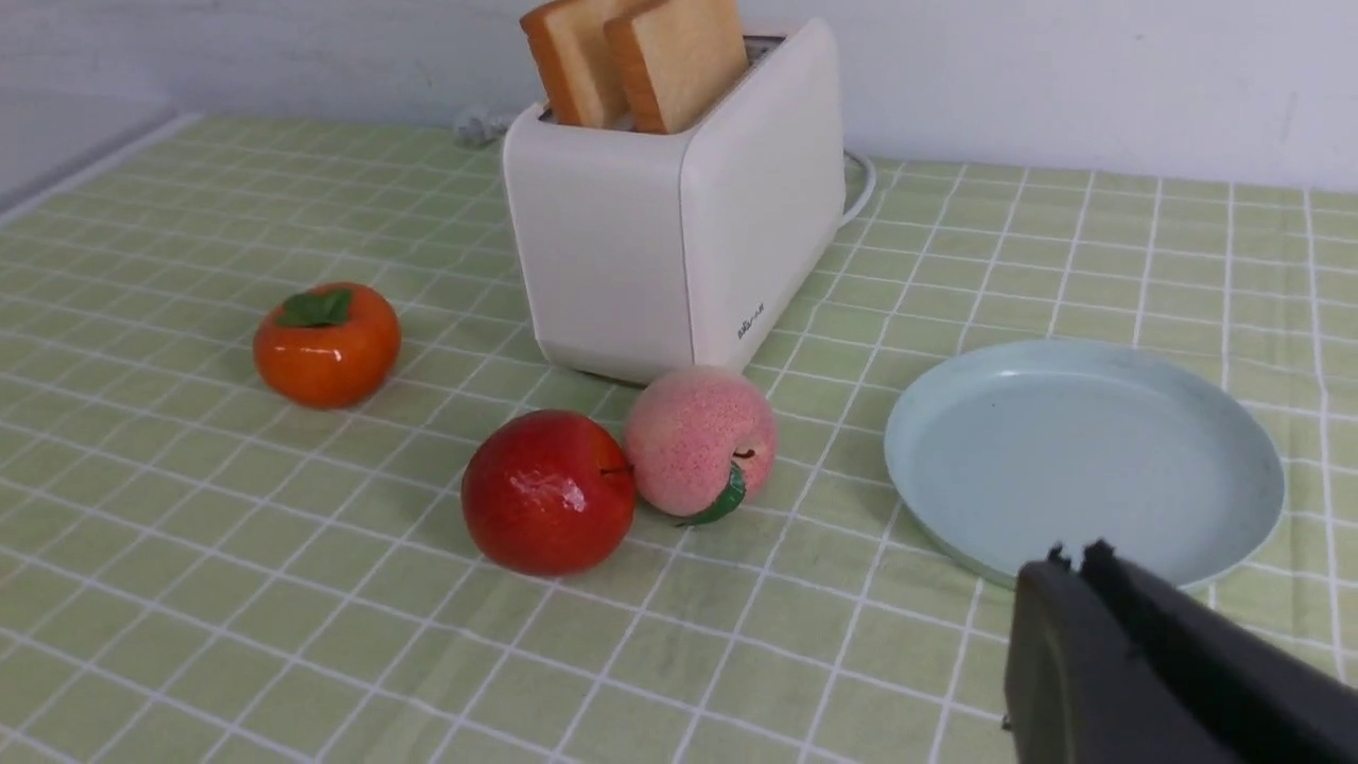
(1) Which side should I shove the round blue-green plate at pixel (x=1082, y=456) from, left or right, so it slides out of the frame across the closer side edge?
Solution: Left.
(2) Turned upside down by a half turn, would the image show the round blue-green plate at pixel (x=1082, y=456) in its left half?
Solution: Yes.
